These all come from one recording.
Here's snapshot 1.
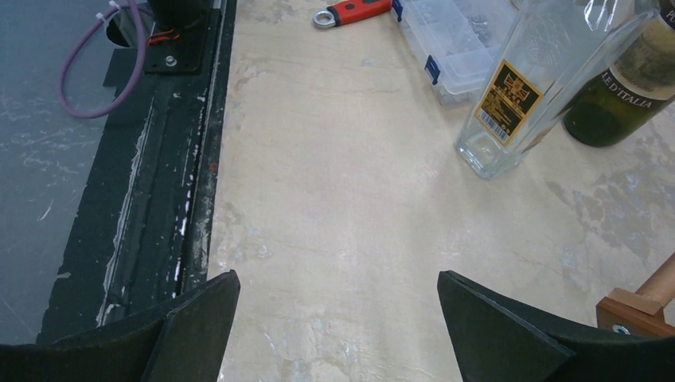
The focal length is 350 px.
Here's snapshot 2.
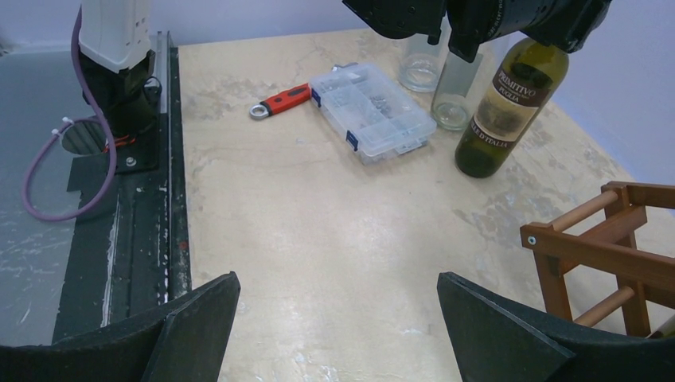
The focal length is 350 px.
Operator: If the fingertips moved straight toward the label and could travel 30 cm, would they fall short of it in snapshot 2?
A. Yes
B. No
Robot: A
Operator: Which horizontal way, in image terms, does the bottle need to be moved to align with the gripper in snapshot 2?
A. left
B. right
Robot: A
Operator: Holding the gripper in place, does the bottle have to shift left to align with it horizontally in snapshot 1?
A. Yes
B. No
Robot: A
